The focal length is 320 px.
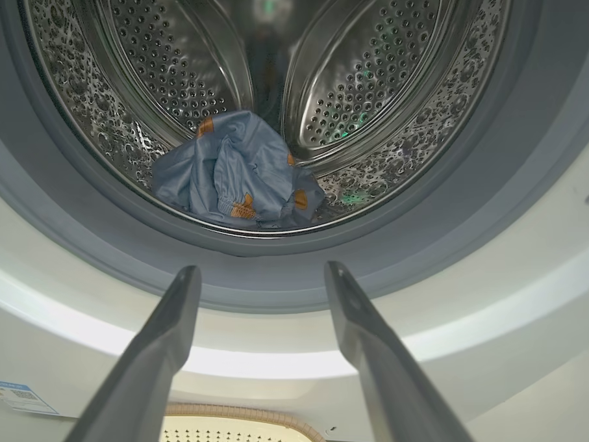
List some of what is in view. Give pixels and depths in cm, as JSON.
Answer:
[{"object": "clothes", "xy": [236, 174], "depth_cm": 31.6}, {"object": "grey gasket", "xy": [87, 234], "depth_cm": 20.3}]

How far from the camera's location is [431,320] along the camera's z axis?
0.269 metres

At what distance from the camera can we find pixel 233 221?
0.307 meters

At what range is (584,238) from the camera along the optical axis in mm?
216

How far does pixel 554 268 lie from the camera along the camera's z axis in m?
0.228

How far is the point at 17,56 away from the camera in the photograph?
168 mm

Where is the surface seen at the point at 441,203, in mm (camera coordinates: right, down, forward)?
(97, -11, 224)

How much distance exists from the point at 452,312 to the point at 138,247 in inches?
9.76

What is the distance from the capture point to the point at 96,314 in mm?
252

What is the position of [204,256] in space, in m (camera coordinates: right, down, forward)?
(-0.073, 0.029, 0.253)

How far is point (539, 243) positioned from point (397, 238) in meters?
0.087

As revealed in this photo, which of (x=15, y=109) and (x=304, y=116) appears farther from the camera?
(x=304, y=116)

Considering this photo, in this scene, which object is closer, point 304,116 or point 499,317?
point 499,317

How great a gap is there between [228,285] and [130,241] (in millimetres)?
82

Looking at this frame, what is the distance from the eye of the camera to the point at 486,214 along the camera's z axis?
0.211 m

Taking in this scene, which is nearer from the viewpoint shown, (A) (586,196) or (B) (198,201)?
(A) (586,196)

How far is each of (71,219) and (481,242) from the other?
0.897ft

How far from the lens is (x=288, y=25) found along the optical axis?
424mm
